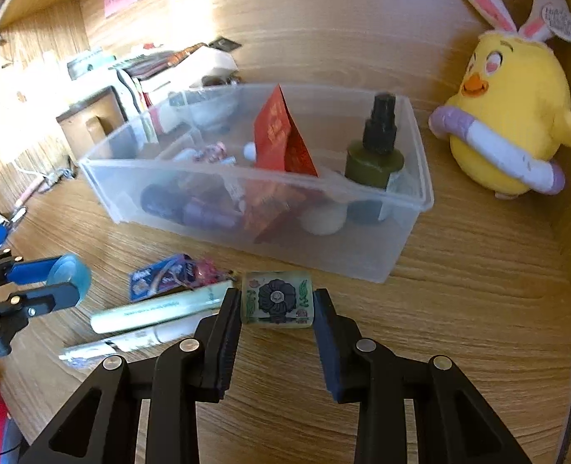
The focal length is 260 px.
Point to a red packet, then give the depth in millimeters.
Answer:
(280, 136), 185 millimeters

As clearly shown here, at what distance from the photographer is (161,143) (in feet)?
0.842

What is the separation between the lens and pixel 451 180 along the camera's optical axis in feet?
0.747

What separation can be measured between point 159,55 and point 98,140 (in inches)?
5.94

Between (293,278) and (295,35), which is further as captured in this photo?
(295,35)

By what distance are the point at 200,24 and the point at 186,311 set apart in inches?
15.64

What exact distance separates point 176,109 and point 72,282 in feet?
0.739

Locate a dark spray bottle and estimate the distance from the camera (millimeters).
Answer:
(375, 153), 158 millimeters

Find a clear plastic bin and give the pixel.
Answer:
(405, 232)

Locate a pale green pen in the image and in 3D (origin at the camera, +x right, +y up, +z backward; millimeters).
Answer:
(162,310), at (-75, -48, -140)

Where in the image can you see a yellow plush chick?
(509,123)

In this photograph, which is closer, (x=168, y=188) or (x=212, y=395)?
(x=212, y=395)

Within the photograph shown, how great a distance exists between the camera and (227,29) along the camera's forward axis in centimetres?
28.4

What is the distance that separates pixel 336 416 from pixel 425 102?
1.187 feet

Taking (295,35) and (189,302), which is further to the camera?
(295,35)

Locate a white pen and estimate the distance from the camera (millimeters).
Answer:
(133,340), 129 millimeters

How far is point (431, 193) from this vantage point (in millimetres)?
104

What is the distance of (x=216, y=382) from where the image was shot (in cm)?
6.4

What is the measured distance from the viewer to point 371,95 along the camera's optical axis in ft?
0.676

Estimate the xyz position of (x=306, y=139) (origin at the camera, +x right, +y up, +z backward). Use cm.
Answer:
(2.3, 9.9, -26.3)

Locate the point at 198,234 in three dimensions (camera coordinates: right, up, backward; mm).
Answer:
(-66, -2, -190)

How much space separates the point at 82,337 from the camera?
0.137 meters

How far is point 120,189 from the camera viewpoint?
6.94 inches
